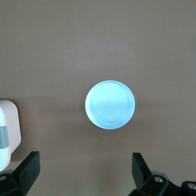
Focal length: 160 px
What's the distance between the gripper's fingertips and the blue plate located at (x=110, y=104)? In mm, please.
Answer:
about 441 millimeters
